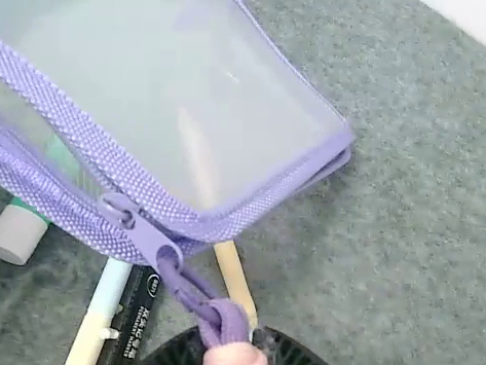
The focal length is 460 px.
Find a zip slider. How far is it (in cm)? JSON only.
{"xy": [118, 208], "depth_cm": 13.7}
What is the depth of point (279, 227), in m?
0.267
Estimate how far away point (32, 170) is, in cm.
14.7
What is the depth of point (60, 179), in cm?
14.9
